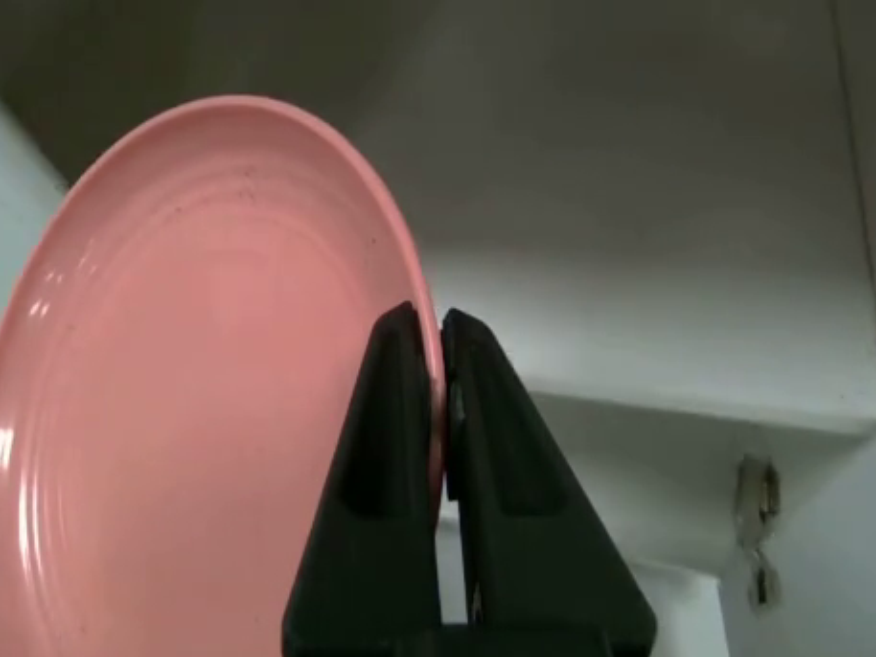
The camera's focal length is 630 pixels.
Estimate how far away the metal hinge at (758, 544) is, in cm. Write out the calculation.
True size: about 10.1 cm
Edges: (758, 458), (758, 611)
Size in the image = 611 - 458 = 153 px
Depth = focal length * true size / size in the image = 630 * 10.1 / 153 = 41.6 cm
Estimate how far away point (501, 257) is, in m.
0.359
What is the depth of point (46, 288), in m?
0.188
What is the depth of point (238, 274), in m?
0.163
